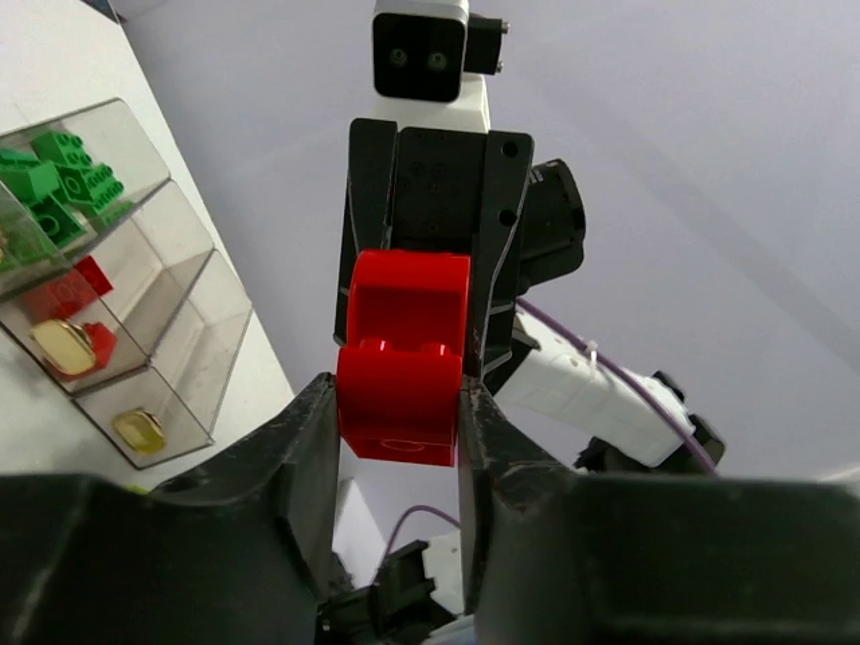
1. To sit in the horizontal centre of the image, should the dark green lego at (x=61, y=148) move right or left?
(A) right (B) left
(A)
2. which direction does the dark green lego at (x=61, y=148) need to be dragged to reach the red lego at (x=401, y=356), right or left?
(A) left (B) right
(B)
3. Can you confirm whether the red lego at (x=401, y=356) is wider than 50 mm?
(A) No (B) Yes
(A)
